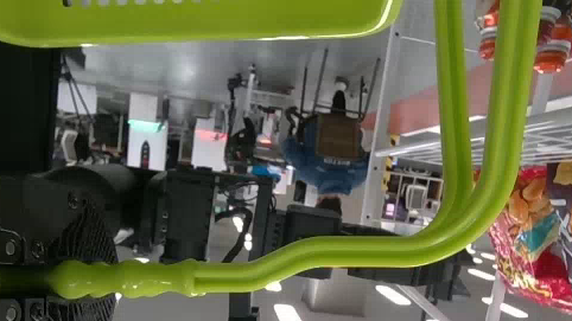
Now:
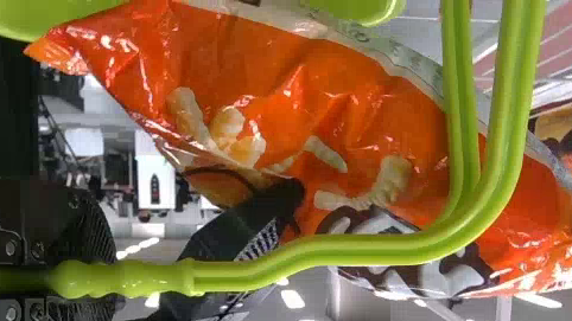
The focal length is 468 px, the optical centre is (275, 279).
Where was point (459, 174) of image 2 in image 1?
moved
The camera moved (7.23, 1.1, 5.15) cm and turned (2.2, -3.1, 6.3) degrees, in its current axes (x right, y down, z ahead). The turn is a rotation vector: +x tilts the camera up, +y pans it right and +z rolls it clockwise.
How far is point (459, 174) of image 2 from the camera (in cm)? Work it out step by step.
Match in image 1: it moved, so can't triangulate
Estimated depth: about 13.6 cm
